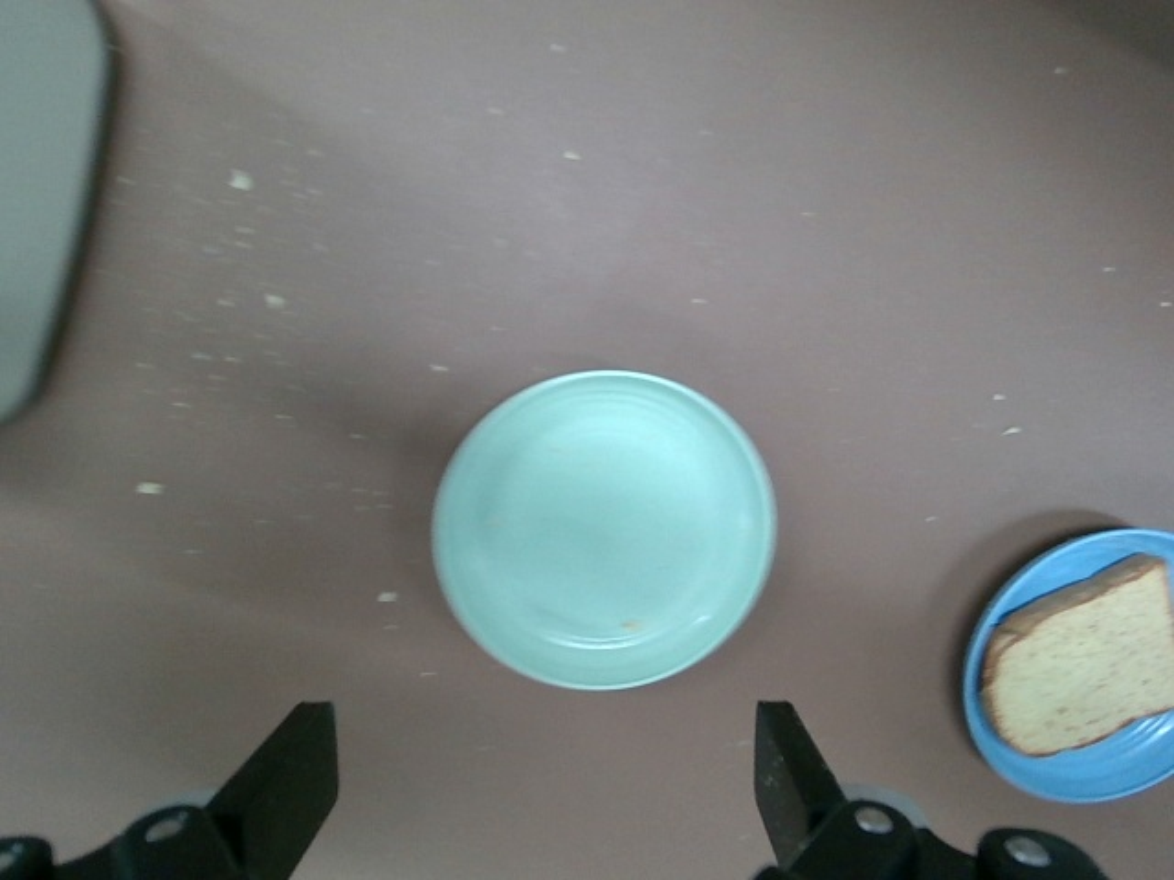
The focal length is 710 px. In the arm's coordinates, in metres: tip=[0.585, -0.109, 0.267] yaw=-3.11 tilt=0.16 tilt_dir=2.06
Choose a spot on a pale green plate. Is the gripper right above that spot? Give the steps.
Pale green plate: pixel (604, 528)
Going straight down, the gripper lands at: (542, 448)
Offset right in the picture ≈ 0.036 m
Offset up in the picture ≈ -0.053 m
Picture right, in the arm's axes = (cos(yaw), sin(yaw)) = (cos(-3.11), sin(-3.11)) = (-1.000, -0.032)
Picture up, in the arm's axes = (-sin(yaw), cos(yaw)) = (0.032, -1.000)
Move = offset right * picture right + offset up * picture up = 0.036 * (-1.000, -0.032) + (-0.053) * (0.032, -1.000) = (-0.038, 0.052) m
Target = tip + move = (0.585, -0.109) + (-0.038, 0.052) = (0.547, -0.057) m
Length of the move = sqrt((-0.038)^2 + 0.052^2) = 0.064 m
Lined up (within 0.02 m)? 0.064 >= 0.02, so no
